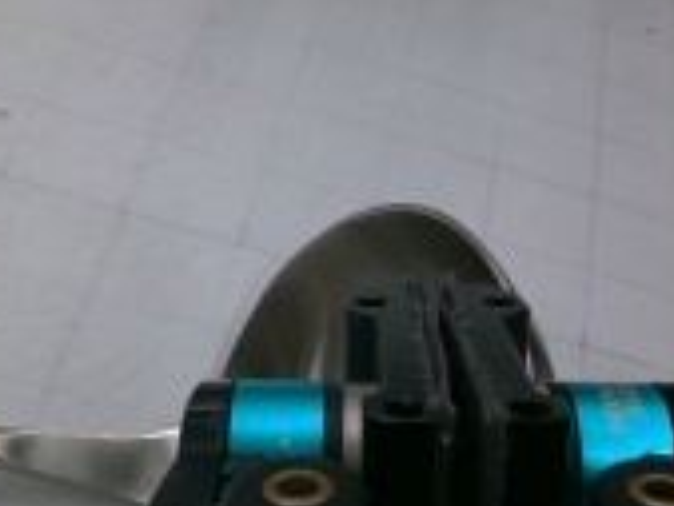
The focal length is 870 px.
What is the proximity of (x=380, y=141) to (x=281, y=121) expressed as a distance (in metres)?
0.022

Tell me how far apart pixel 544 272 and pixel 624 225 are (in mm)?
26

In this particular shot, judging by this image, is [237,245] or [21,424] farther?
[237,245]

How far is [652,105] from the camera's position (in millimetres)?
220

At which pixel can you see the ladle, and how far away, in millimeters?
(333, 280), 166 millimeters

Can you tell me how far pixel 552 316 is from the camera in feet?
0.583

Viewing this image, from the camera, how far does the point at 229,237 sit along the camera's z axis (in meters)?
0.173

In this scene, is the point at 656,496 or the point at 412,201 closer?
the point at 656,496

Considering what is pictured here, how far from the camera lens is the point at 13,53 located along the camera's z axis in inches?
7.33

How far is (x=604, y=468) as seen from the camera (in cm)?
7.0

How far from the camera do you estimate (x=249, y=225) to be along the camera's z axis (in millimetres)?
175

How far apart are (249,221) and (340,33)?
6.1cm

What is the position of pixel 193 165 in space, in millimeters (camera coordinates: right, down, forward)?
(-30, -18, 180)

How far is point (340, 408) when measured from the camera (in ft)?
0.244

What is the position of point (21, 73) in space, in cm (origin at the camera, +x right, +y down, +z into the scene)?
(-6.6, -3.7, 18.4)

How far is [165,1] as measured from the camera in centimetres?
20.4

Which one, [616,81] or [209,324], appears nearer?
[209,324]

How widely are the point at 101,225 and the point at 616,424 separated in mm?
119
